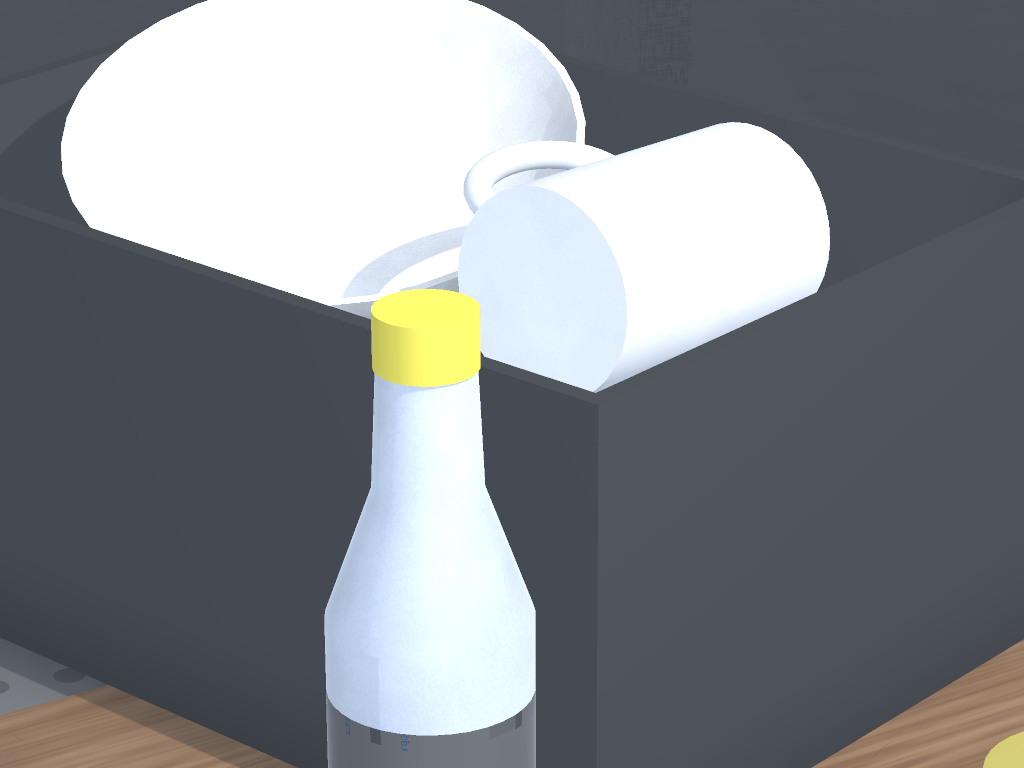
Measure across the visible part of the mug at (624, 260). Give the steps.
True size ≈ 13.2 cm
Endpoints: (458, 277), (829, 241)
Apparent size = √((829 − 458)² + (277 − 241)²) = 373 px
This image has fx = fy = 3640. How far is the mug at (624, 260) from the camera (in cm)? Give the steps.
Depth = focal length × true size ÷ apparent size = 3640 × 13.2 ÷ 373 = 128.8 cm
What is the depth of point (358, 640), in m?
1.011
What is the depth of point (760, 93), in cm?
389.4
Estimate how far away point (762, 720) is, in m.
1.203
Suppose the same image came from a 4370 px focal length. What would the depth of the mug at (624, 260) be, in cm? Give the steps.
Depth = focal length × true size ÷ apparent size = 4370 × 13.2 ÷ 373 = 154.6 cm
